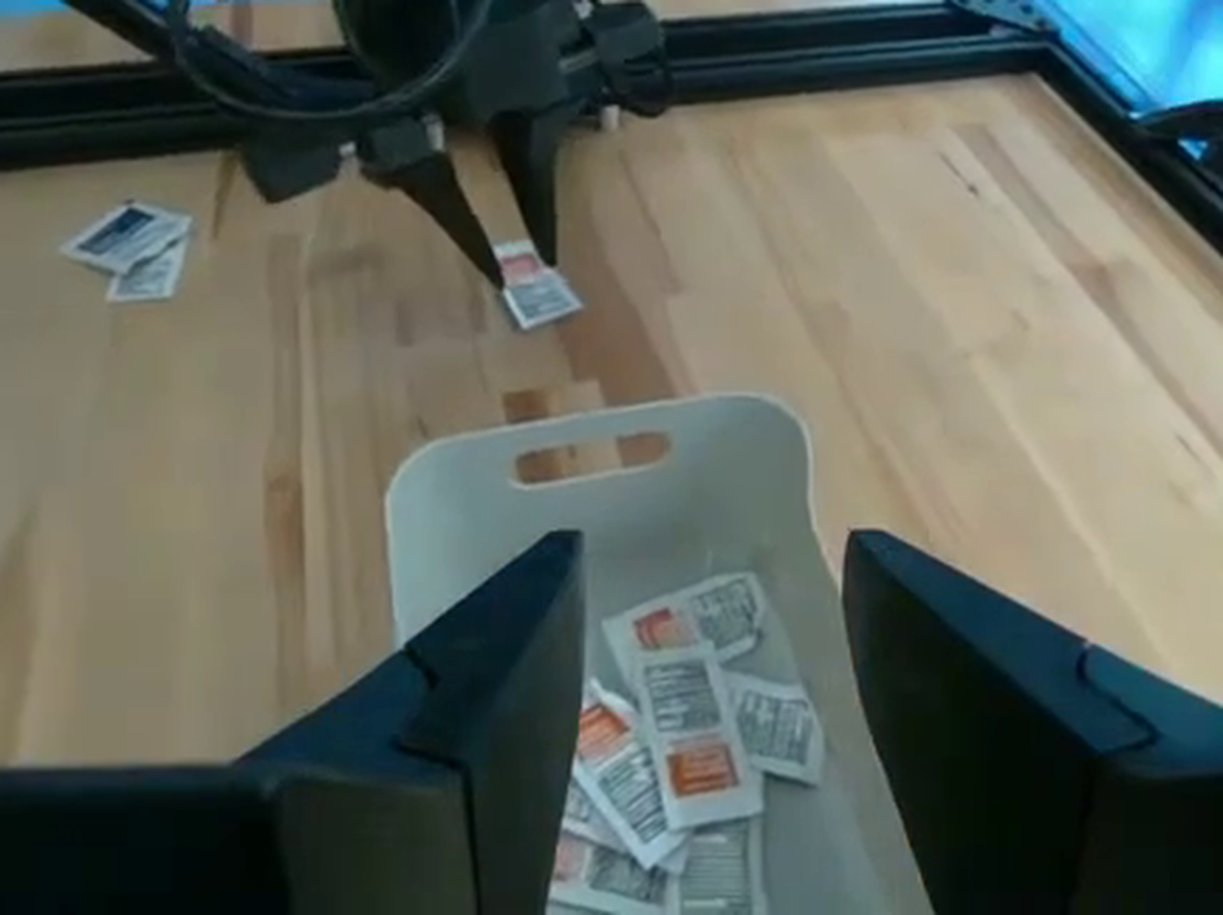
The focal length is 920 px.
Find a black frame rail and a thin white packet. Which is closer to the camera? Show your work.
Black frame rail: pixel (24, 120), depth ~ 51.0 cm
Thin white packet: pixel (778, 718), depth ~ 31.5 cm
Comparison: 31.5 < 51.0
Closer to the camera: thin white packet
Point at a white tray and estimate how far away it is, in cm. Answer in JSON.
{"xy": [701, 515], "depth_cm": 34.8}
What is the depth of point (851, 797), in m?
0.301
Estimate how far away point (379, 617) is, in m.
0.339
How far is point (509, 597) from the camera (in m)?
0.085
